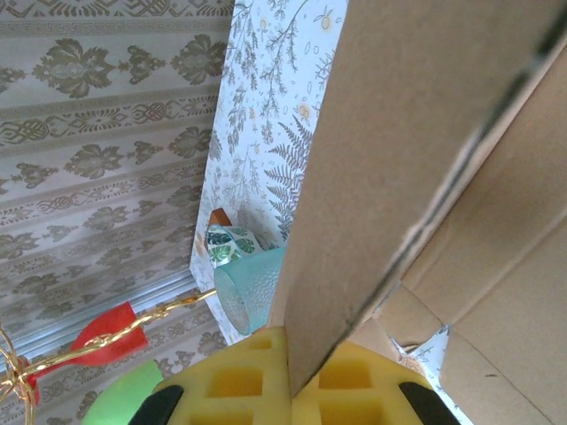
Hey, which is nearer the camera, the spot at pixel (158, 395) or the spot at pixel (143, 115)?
The spot at pixel (158, 395)
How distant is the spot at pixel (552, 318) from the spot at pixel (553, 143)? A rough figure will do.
101 mm
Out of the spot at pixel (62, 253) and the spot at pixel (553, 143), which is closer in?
The spot at pixel (553, 143)
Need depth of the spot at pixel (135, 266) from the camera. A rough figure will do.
763 mm
